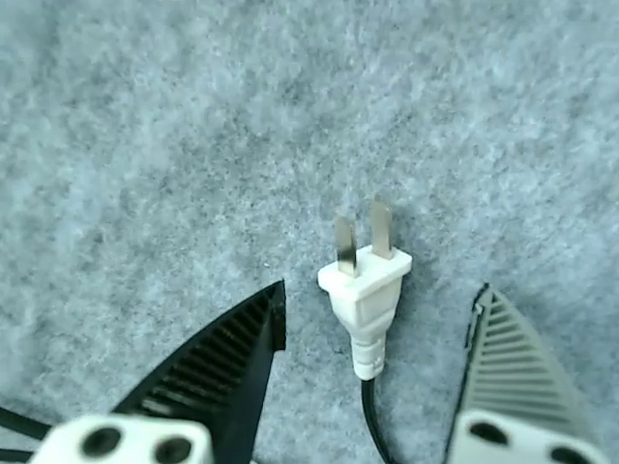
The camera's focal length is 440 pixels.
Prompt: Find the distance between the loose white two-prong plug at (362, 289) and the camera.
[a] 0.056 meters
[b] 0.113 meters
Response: [b]

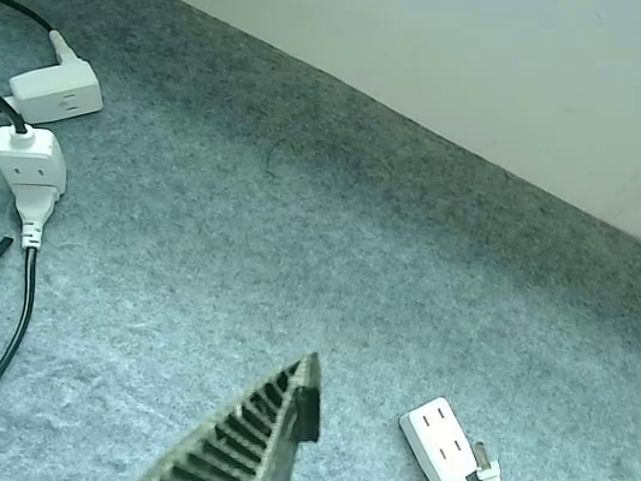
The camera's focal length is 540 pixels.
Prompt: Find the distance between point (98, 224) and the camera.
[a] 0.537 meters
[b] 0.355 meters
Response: [b]

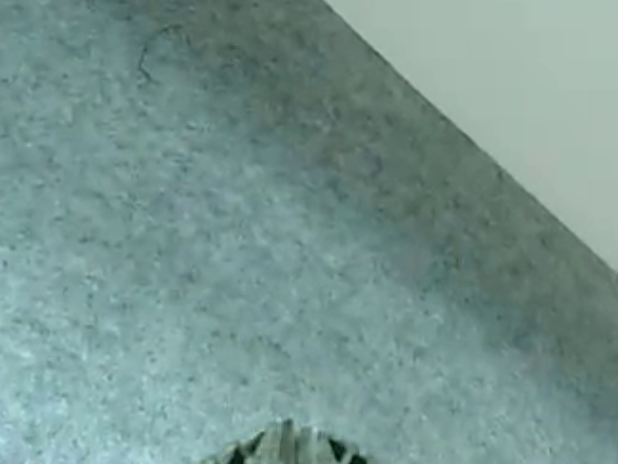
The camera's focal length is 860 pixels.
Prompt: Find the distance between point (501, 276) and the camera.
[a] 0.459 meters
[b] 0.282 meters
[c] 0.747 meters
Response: [a]

